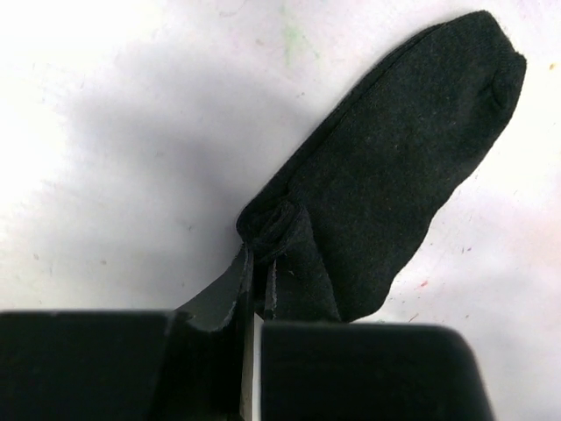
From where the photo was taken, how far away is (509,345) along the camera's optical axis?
319 mm

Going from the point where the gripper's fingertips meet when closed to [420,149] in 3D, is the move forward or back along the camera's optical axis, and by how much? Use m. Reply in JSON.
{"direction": "forward", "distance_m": 0.023}

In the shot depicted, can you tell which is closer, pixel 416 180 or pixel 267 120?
pixel 267 120

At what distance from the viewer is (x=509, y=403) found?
37.6 cm

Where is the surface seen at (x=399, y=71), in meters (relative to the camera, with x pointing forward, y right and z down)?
(0.154, 0.054, -0.064)

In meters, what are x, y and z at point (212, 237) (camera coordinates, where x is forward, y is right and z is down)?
(0.151, -0.029, 0.011)

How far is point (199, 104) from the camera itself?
12.8 cm

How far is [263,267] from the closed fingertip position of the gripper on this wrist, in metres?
0.032

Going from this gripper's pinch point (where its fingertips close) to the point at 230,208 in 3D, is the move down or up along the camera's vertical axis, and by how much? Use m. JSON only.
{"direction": "up", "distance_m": 0.020}

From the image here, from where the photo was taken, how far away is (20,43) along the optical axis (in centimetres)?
10.1

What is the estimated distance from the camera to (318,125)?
0.151 m

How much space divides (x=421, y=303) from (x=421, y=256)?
41 mm

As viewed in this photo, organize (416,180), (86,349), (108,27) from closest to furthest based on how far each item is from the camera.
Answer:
1. (86,349)
2. (108,27)
3. (416,180)

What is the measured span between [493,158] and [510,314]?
0.548ft

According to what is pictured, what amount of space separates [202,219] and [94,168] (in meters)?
0.045

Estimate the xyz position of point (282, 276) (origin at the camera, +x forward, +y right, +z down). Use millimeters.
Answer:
(105, 1, 20)

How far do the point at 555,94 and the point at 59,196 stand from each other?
0.273 meters

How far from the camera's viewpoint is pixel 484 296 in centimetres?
26.6

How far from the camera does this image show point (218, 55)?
0.124m

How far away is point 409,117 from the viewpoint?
16.5 centimetres

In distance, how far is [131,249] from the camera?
0.137 metres

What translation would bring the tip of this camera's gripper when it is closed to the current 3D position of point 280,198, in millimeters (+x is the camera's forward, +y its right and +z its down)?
(4, 7, -24)

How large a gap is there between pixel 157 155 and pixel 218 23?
5.2 centimetres

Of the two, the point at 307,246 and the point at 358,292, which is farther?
the point at 358,292

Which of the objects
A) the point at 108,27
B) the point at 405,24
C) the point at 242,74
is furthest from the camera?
the point at 405,24

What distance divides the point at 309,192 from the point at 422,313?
5.67 inches

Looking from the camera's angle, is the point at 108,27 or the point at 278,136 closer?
the point at 108,27
